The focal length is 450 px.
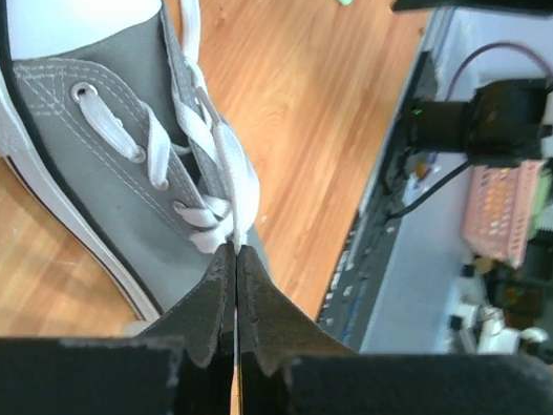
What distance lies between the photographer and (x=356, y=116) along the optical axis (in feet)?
1.484

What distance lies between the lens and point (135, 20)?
17.0 centimetres

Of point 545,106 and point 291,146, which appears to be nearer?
point 291,146

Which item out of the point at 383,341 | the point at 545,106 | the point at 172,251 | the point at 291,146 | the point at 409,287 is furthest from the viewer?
the point at 409,287

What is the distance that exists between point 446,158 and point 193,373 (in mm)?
707

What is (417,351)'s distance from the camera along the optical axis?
29.00 inches

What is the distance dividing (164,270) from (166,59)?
9.9cm

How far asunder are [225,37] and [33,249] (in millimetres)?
171

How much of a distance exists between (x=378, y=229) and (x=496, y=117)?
170mm

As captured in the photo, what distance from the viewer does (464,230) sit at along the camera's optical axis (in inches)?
34.98

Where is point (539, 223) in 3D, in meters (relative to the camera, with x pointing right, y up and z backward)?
(2.411, -0.143, -4.347)

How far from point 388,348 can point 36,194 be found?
53.5cm

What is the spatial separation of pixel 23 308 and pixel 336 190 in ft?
0.993

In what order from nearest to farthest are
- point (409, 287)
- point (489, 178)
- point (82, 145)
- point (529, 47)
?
point (82, 145) < point (409, 287) < point (529, 47) < point (489, 178)

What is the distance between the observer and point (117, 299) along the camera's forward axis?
0.239m

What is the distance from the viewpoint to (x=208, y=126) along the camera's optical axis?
0.198 m

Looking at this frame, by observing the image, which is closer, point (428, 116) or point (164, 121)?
point (164, 121)

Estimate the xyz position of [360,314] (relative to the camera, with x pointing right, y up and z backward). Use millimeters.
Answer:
(93, -120, -519)

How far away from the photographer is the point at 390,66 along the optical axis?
0.508 metres

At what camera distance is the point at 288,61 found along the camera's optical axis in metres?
0.343

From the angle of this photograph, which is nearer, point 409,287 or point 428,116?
point 428,116

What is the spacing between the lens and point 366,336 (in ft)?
1.766

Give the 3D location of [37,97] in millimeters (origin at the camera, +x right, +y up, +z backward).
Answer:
(-86, 40, -156)
